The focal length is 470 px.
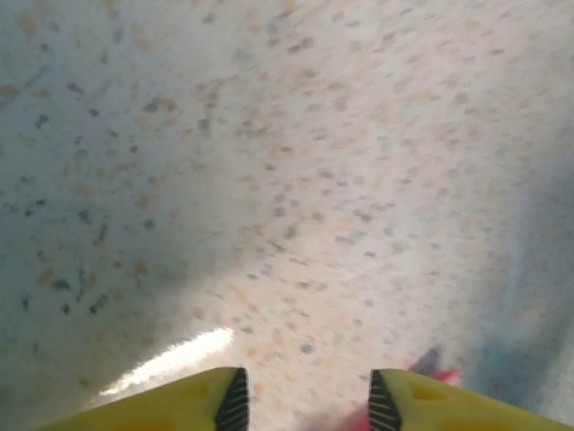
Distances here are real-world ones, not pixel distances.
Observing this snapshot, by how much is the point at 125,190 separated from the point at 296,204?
1.73 inches

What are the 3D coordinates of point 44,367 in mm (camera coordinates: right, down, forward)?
(-44, 27, 86)

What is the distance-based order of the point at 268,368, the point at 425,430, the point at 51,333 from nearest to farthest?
the point at 425,430, the point at 51,333, the point at 268,368

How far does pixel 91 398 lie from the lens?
93mm

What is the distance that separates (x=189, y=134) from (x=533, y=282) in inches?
8.27

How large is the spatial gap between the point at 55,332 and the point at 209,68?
58 mm

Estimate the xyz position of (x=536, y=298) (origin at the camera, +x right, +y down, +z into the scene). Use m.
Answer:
(0.133, 0.044, 0.246)

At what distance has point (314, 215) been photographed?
0.124 metres

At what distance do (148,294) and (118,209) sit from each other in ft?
0.063

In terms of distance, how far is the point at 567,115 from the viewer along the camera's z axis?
8.86 inches

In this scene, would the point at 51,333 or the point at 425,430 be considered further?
the point at 51,333

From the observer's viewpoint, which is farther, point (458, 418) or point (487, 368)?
point (487, 368)

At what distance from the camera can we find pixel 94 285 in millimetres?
89

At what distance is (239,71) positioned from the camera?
10.1 cm

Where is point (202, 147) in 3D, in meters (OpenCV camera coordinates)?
(-0.017, -0.014, 0.098)

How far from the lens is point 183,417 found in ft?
0.227

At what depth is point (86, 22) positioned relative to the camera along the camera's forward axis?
80mm

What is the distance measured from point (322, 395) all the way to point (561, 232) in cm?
18.4

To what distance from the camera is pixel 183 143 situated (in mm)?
95

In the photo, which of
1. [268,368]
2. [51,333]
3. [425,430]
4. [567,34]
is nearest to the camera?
[425,430]

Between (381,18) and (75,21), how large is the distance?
0.261 feet

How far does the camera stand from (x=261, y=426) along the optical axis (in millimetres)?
126

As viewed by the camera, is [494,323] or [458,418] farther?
[494,323]
